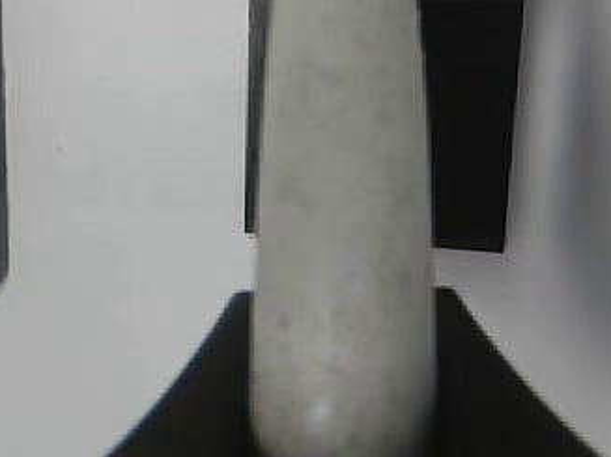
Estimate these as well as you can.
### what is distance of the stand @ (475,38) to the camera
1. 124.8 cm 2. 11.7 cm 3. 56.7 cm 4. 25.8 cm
4.

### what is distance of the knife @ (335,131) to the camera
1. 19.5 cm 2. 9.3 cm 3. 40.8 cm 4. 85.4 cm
2.

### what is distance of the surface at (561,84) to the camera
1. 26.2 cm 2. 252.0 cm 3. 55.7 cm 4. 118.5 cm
1.

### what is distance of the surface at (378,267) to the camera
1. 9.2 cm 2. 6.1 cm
1.

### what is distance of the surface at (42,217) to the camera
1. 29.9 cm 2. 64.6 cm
1.

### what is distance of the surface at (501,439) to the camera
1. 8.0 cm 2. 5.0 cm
1.

